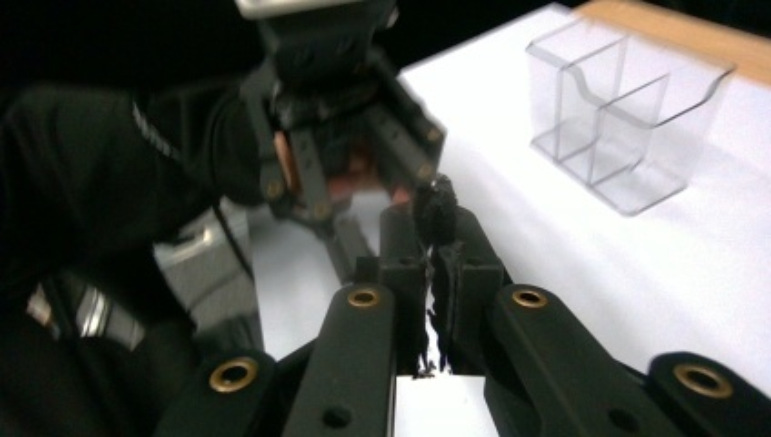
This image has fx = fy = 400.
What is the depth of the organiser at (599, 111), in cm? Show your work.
Actual size ≈ 13.0 cm
Opposite edges: (532, 93), (702, 146)
Size in the image = sqrt((702 - 532)^2 + (146 - 93)^2) = 178 px
Distance from the camera = focal length * actual size / size in the image = 400 * 13.0 / 178 = 29.2 cm
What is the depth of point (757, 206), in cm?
28.3
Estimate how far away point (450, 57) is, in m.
0.550
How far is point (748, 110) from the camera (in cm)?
34.5
